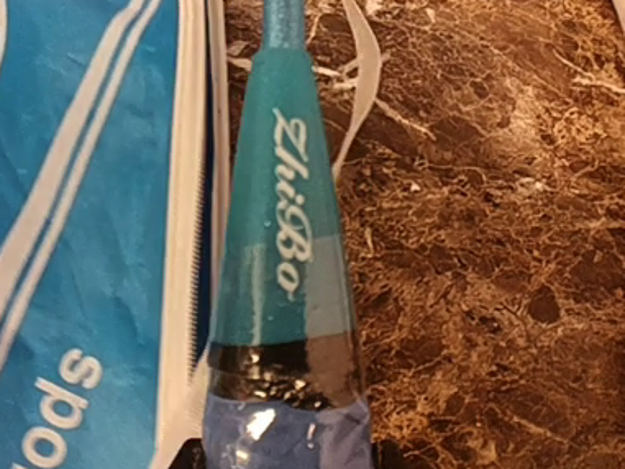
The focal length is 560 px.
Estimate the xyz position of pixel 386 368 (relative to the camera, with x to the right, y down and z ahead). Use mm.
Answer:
(30, 55, 226)

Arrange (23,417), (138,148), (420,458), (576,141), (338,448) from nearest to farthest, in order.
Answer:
1. (338,448)
2. (23,417)
3. (138,148)
4. (420,458)
5. (576,141)

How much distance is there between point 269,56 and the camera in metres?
0.078

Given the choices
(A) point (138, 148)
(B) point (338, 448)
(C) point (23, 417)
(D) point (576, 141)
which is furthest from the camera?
(D) point (576, 141)

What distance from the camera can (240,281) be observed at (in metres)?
0.075

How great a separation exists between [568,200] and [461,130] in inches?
2.41

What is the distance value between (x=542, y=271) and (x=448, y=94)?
0.094m

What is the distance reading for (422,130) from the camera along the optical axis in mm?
253

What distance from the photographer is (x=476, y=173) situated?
24.8cm

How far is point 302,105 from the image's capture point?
0.077 m

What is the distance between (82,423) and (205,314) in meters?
0.055

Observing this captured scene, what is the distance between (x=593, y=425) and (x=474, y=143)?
0.462 feet

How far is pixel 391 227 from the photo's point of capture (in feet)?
0.791

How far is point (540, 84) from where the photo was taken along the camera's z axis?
0.262 metres

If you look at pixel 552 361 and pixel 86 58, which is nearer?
pixel 86 58

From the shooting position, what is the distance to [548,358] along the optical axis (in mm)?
228

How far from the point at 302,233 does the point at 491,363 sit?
179 millimetres

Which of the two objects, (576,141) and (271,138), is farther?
(576,141)

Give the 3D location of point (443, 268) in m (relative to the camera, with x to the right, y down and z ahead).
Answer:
(0.056, 0.015, 0.237)

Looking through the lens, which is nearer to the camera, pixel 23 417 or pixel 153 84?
pixel 23 417

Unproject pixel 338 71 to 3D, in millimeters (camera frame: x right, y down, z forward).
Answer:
(13, -77, 259)

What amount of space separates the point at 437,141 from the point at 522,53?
7.3cm

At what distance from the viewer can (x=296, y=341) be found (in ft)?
0.243
